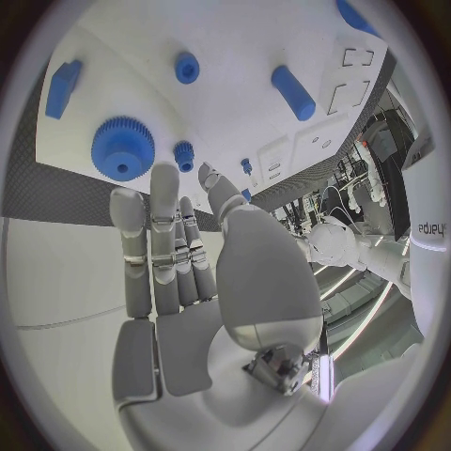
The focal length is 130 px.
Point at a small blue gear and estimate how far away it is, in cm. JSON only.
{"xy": [183, 151], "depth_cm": 12.0}
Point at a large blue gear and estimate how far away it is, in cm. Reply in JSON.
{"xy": [124, 147], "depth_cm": 7.9}
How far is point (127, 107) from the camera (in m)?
0.066
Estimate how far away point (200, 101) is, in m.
0.088
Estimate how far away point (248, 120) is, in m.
0.122
